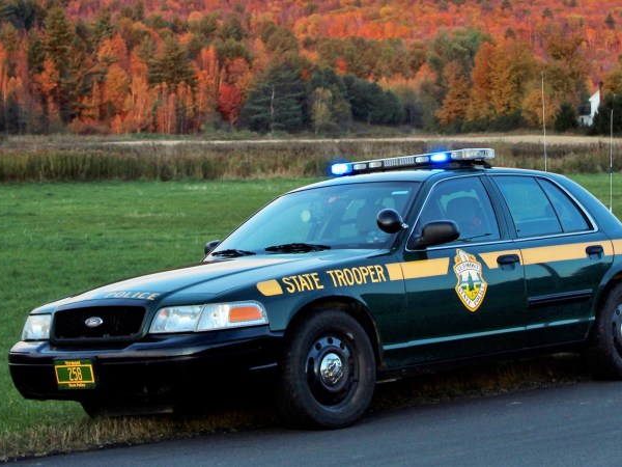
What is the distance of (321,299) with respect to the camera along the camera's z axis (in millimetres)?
7801

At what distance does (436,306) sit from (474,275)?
1.34 ft

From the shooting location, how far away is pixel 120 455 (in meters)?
7.25

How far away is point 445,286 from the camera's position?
8.39m

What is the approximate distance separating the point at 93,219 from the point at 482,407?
23.4m

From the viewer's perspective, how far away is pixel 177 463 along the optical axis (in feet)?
22.8

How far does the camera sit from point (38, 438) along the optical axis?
7.57 m

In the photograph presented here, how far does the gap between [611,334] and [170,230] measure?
64.0 feet

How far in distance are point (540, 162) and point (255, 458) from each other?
45.8 meters

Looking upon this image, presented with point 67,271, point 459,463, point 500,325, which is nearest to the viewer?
point 459,463

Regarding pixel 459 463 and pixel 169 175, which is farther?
pixel 169 175

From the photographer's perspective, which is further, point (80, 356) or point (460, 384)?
point (460, 384)

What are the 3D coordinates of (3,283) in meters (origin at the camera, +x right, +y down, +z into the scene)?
(-4.38, 0.72, 19.31)

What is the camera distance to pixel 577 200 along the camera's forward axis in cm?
971

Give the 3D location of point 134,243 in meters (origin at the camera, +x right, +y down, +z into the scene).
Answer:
(-3.30, 0.18, 25.30)

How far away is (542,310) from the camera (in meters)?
8.95

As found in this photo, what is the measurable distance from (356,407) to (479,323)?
3.87 ft

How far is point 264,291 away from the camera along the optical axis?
24.8 ft

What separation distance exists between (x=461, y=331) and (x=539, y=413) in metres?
0.70

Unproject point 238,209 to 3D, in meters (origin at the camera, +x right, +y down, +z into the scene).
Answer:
(-1.78, -0.60, 33.42)

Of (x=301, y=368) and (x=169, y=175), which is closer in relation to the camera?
(x=301, y=368)

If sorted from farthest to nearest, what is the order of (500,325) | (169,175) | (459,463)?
(169,175), (500,325), (459,463)

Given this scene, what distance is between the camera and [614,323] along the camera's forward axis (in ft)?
31.0
